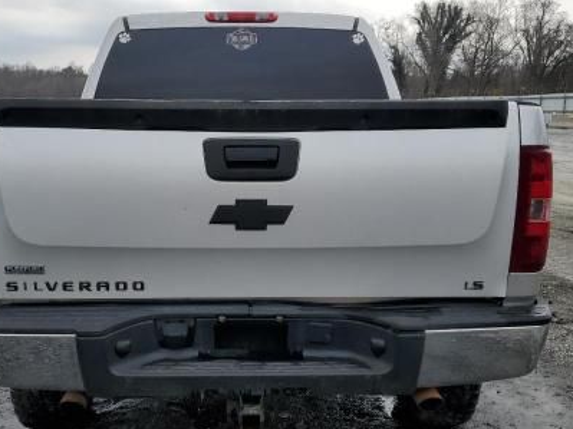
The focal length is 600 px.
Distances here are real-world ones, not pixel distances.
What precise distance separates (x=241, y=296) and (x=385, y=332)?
0.55 metres

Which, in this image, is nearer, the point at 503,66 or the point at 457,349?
the point at 457,349

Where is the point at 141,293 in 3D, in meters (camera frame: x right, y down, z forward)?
(-0.55, 0.30, 2.22)

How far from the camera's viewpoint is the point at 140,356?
7.14 ft

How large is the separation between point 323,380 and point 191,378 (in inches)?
18.8

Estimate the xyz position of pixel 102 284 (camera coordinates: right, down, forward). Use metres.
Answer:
(-0.69, 0.26, 2.20)

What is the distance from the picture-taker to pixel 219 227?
2.17 meters

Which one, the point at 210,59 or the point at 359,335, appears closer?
the point at 359,335

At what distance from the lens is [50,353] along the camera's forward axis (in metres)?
2.10

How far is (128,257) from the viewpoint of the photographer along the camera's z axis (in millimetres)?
2192

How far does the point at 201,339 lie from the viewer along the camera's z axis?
222cm

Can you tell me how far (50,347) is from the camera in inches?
82.4

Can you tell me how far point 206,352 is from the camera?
222cm

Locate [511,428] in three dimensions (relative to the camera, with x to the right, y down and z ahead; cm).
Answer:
(117, 112, 317)

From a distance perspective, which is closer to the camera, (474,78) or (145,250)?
(145,250)

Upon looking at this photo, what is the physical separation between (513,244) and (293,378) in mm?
960

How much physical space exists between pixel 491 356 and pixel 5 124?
6.41ft

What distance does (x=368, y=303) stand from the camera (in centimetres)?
231

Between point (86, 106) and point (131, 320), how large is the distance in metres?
0.78

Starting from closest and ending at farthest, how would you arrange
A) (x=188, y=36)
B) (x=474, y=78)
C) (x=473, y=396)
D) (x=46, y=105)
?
(x=46, y=105), (x=473, y=396), (x=188, y=36), (x=474, y=78)

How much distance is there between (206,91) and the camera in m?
3.96

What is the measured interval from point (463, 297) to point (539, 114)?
739mm

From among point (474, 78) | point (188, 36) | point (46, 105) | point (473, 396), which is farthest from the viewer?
point (474, 78)
